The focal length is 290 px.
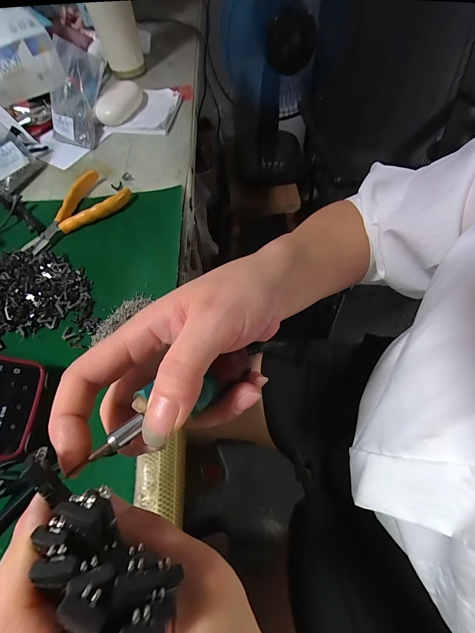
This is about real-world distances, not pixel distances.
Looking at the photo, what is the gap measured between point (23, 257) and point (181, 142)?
28.8 cm

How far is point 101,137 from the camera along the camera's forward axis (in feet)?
1.596

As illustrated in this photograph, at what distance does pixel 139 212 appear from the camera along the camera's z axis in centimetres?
38.5

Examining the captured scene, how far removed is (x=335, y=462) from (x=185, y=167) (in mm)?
448

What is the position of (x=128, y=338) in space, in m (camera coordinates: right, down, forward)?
(-0.054, 0.011, 0.146)

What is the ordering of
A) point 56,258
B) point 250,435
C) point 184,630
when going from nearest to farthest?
point 184,630 < point 56,258 < point 250,435

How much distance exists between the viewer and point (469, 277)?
189 mm

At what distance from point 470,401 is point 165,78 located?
695 millimetres

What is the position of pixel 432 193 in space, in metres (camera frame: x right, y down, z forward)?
(0.154, -0.097, 0.232)

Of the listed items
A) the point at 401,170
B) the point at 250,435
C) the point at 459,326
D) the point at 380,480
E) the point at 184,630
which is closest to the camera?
the point at 184,630

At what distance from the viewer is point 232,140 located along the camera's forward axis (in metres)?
1.138

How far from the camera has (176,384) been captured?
0.417 feet

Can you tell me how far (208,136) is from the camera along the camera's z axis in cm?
94.5

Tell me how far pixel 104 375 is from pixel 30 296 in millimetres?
242

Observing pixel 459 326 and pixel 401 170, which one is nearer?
pixel 459 326

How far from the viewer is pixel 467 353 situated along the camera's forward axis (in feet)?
0.595

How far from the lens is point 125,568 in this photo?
92 millimetres

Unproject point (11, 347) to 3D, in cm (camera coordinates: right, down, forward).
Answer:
(-23.4, 3.2, 30.4)

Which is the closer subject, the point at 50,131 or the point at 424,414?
the point at 424,414

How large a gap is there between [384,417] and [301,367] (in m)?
0.200

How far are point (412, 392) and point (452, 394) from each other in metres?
0.025

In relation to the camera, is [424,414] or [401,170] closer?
[424,414]

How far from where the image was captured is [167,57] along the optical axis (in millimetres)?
592
